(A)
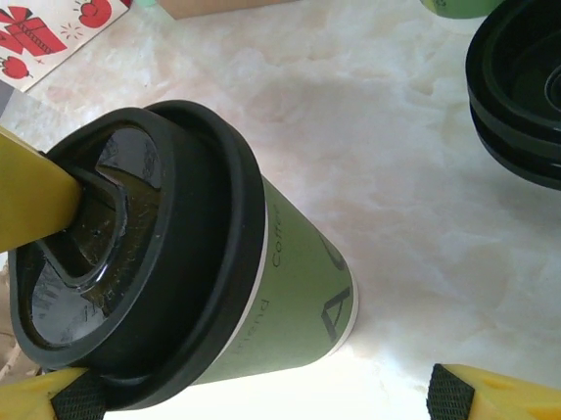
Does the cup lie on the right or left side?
left
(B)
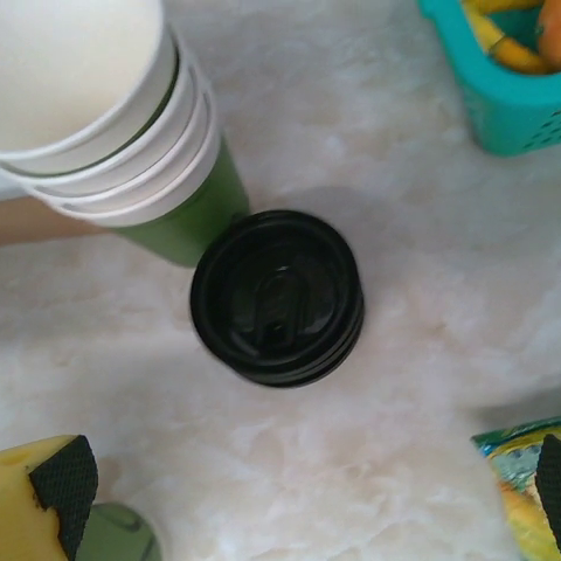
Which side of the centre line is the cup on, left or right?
left
